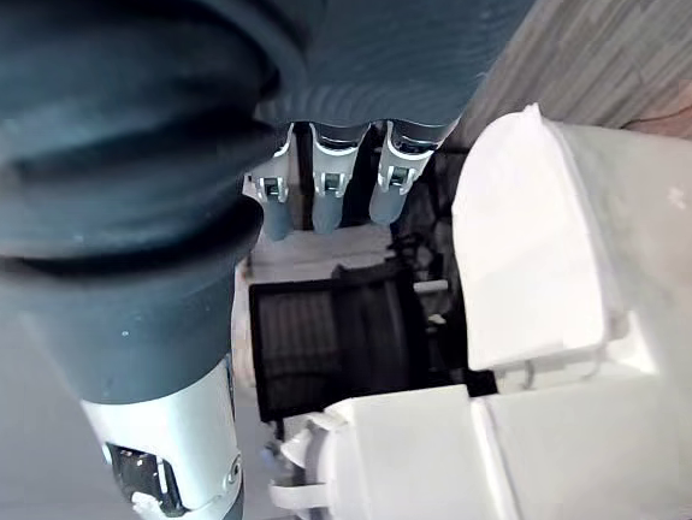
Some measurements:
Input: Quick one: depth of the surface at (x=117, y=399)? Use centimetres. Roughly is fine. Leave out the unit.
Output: 8
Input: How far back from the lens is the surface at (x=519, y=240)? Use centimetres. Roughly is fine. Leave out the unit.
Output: 62
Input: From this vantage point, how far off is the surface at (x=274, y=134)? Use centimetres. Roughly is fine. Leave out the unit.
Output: 6
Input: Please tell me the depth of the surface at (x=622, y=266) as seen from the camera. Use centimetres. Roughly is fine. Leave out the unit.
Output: 51
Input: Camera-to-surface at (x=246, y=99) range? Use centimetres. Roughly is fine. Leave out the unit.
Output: 5
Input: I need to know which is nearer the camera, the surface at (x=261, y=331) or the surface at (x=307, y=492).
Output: surface at (x=307, y=492)
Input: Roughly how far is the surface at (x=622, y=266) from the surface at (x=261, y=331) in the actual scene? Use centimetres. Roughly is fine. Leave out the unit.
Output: 82
